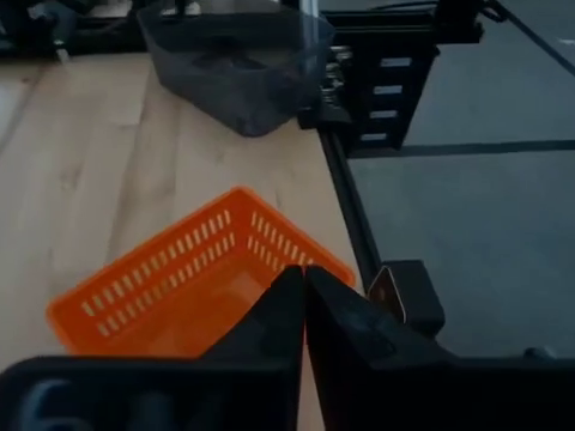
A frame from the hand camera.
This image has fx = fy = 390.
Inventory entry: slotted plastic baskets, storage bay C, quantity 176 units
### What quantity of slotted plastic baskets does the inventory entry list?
The entry lists 176 units.

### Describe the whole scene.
An orange plastic basket with slotted sides sits on a light wooden table, with a clear or grayish container further back. Dark gripper parts fill the bottom of the view, and black equipment stands near the far edge of the table. A gray floor is visible to the right, and the picture is rather dim.

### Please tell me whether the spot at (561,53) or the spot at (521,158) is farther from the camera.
spot at (561,53)

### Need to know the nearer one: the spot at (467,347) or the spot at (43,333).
spot at (43,333)

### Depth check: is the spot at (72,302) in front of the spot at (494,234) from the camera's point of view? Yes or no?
yes

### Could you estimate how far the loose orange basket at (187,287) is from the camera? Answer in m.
0.295

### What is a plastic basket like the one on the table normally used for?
Holding or carrying small items.

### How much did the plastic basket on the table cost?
I can't tell its price from the photo.

